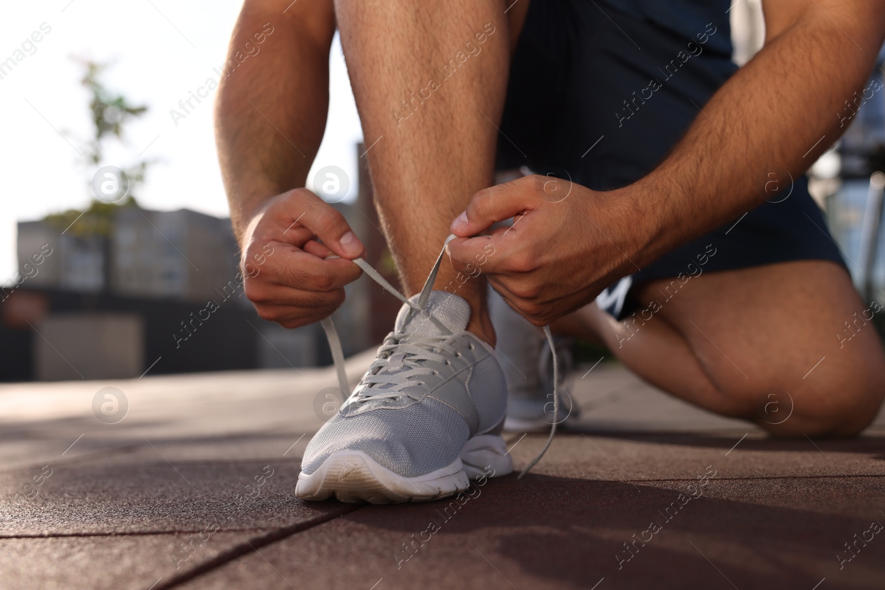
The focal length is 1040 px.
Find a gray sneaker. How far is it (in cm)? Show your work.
Location: (414, 415)
Edge pixels: (342, 500), (480, 340)
Apparent size = sqrt((480 - 342)^2 + (500 - 340)^2) = 211 px
Physical size ≈ 17.4 cm
Depth = focal length * physical size / apparent size = 1040 * 17.4 / 211 = 85.8 cm
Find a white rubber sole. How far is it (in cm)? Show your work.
Location: (399, 487)
Edge pixels: (295, 489), (513, 463)
Apparent size = sqrt((513 - 295)^2 + (489 - 463)^2) = 220 px
Physical size ≈ 17.1 cm
Depth = focal length * physical size / apparent size = 1040 * 17.1 / 220 = 80.8 cm
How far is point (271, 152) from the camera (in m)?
1.06
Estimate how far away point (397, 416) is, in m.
0.84
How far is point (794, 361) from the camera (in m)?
1.26
